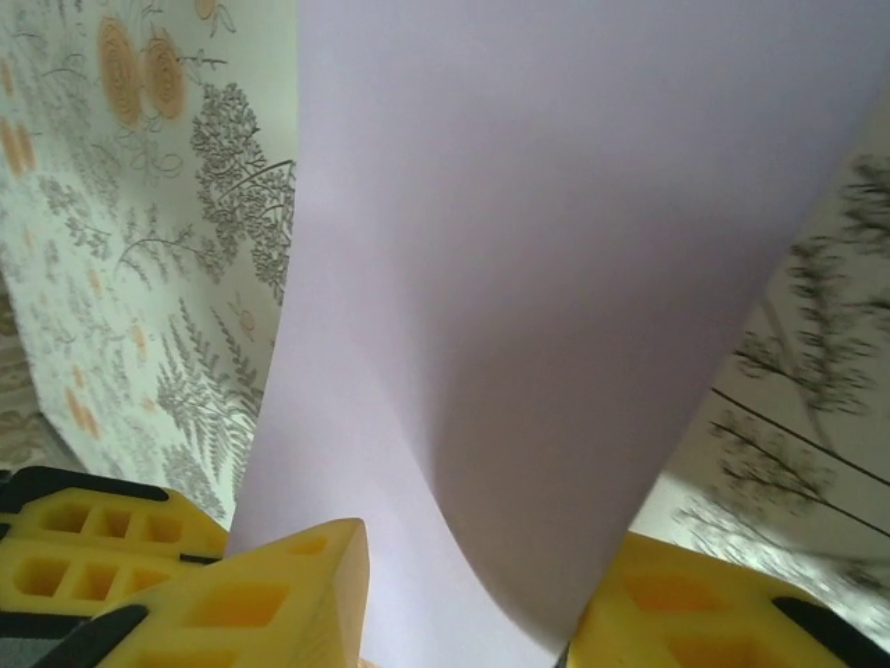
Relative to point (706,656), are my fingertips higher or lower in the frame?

In the frame, the fingertips appear higher than point (706,656).

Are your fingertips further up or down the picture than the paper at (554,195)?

The fingertips are further down in the picture.

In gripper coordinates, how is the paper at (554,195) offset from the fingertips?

The end effector reaches the paper at (554,195) with its fingertips after moving 0.7 in right, 2.1 in up and 1.1 in forward.

